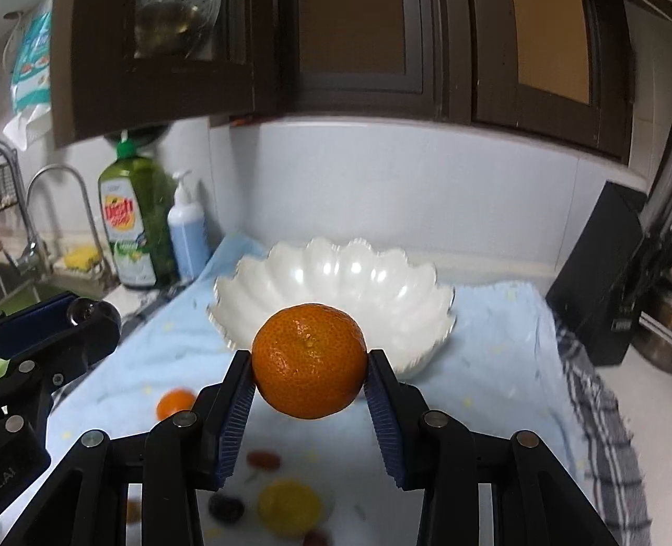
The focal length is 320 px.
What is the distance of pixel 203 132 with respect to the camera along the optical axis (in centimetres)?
44.5

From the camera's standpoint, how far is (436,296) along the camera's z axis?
1.249 ft

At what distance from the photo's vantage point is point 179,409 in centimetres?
24.4

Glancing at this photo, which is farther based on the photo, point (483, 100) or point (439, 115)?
point (439, 115)

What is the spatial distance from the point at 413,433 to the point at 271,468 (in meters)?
0.214

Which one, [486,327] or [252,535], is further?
[486,327]

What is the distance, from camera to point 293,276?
1.538 ft

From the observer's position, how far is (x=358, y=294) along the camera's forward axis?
460mm

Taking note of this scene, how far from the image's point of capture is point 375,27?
0.457 m

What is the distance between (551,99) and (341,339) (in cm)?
55.6

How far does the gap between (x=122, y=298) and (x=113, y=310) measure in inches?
16.86

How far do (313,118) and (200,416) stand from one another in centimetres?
46.3

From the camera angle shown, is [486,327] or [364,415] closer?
[364,415]

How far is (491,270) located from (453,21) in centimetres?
40.6

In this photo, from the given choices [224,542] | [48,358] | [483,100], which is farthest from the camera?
[483,100]

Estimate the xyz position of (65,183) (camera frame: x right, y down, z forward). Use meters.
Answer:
(-0.615, -0.207, 0.523)

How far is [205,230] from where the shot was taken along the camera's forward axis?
1.589 ft

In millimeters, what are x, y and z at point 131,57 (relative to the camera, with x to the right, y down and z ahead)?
(-185, -202, 204)

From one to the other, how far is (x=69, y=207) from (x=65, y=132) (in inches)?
21.29

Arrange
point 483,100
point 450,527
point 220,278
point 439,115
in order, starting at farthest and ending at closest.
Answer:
point 439,115
point 483,100
point 220,278
point 450,527

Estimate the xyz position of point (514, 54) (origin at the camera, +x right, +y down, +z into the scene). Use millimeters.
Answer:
(296, -345, 370)

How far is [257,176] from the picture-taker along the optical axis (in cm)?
47.1

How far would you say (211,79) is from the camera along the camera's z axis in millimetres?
313
